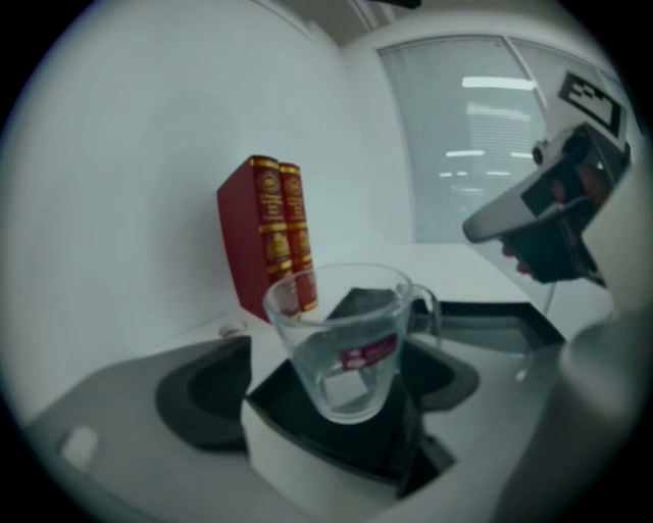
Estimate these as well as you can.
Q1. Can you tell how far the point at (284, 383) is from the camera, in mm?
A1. Its depth is about 114 mm.

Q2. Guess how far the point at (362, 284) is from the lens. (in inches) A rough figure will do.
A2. I'd say 4 in.

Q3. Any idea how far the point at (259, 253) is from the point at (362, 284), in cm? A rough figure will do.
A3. It's about 16 cm.

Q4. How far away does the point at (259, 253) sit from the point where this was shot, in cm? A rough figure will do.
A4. 21 cm from the camera.

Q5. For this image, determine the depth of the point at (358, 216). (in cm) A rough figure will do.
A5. Roughly 83 cm from the viewpoint.

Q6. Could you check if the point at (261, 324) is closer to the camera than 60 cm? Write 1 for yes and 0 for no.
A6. 1

